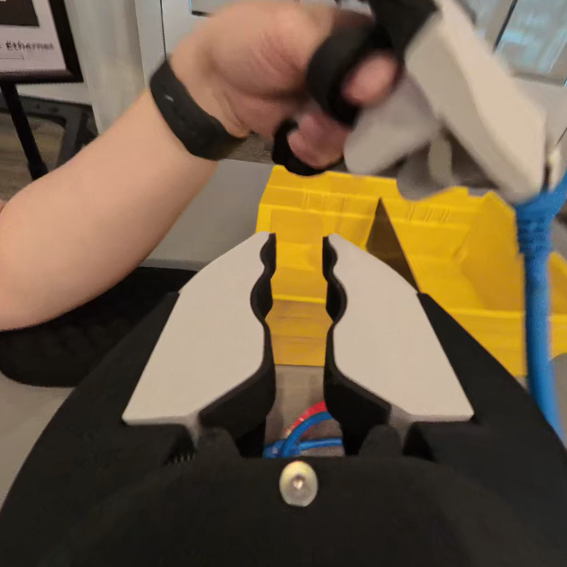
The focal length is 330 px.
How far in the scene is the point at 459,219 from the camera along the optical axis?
414 mm

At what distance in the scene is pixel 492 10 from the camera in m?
2.12

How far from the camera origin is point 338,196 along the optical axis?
15.55 inches

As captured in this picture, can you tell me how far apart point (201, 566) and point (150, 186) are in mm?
207

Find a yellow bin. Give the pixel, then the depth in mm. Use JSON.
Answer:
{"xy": [463, 266], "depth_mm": 430}

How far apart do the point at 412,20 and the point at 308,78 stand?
0.140ft

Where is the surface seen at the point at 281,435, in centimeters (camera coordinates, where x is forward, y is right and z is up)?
(26.3, 0.0, -11.4)

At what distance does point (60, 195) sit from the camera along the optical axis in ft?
0.73

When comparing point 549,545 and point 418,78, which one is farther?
point 418,78

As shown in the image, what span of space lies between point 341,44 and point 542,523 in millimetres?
134

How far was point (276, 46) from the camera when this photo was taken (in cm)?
13.2

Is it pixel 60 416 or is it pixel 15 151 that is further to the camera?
pixel 15 151

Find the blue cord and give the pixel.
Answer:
(539,308)

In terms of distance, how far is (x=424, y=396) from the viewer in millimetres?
68

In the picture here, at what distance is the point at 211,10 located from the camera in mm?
2149

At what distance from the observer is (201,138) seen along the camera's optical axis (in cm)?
19.0

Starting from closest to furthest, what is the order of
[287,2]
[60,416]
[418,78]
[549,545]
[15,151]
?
[549,545], [60,416], [418,78], [287,2], [15,151]

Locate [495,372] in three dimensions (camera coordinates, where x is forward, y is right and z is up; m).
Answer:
(0.071, 0.047, -0.019)

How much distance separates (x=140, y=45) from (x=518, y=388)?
2.55 m
